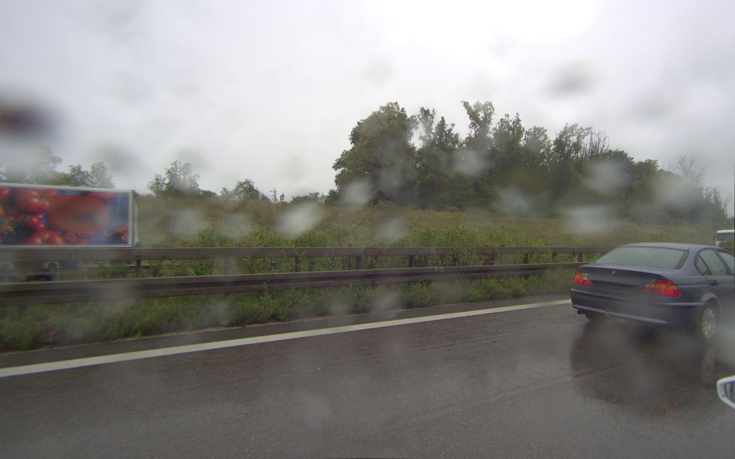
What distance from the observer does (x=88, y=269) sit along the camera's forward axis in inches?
284

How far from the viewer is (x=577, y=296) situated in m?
5.84

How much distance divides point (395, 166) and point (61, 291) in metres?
60.0

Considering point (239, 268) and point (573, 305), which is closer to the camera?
point (573, 305)

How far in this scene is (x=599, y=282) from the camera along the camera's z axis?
564cm

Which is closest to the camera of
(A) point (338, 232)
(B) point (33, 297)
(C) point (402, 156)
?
(B) point (33, 297)

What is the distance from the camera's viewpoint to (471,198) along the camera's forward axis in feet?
206

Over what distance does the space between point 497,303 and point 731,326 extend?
398 cm

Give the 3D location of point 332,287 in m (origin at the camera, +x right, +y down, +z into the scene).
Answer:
(-0.74, 1.04, 7.33)

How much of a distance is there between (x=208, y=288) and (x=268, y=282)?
977 millimetres

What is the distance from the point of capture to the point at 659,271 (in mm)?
5122

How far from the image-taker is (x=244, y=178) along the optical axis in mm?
58391

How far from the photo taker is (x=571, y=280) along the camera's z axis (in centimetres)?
599

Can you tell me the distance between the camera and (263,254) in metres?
6.70

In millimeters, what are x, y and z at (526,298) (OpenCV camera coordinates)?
(4086, 1672, 9835)

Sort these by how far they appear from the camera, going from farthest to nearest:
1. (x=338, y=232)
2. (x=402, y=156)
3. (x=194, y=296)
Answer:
(x=402, y=156)
(x=338, y=232)
(x=194, y=296)

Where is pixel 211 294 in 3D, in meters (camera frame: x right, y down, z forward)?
(-2.61, 0.99, 6.19)

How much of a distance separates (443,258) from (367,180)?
54772 mm

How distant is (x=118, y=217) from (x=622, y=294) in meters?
18.2

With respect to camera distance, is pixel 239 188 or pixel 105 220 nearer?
pixel 105 220

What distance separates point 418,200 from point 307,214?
96.7 ft

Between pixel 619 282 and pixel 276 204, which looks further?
pixel 276 204

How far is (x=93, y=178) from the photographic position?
3240 cm
